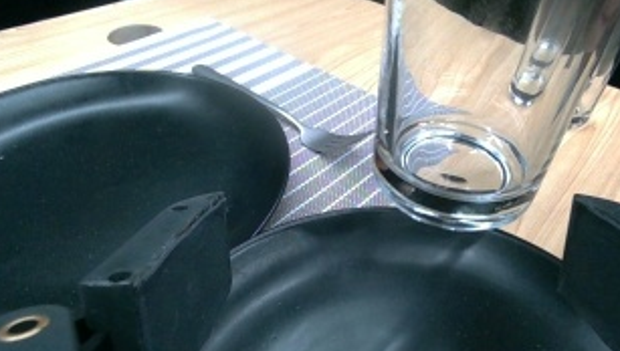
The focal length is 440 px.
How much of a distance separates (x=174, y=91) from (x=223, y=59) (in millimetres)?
94

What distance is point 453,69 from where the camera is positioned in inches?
4.34

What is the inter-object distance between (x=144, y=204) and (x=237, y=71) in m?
0.17

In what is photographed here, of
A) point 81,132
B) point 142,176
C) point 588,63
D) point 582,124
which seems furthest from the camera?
point 582,124

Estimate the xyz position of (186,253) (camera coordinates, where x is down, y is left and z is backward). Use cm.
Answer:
(1.3, 2.0, -7.2)

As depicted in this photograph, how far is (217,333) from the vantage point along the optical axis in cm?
17.5

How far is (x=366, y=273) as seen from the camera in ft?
0.65

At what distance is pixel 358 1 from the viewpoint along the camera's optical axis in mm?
528

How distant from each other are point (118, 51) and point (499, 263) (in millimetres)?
368

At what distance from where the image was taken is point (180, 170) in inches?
10.76

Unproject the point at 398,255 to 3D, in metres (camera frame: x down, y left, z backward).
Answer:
(0.038, -0.042, -0.203)

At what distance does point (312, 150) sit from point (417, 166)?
0.579 feet

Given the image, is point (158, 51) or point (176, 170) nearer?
point (176, 170)

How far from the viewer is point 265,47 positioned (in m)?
0.42

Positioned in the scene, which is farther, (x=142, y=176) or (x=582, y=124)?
(x=582, y=124)

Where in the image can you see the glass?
(471, 103)

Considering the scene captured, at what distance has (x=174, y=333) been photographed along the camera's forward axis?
6.8cm

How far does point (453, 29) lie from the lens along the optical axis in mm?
104
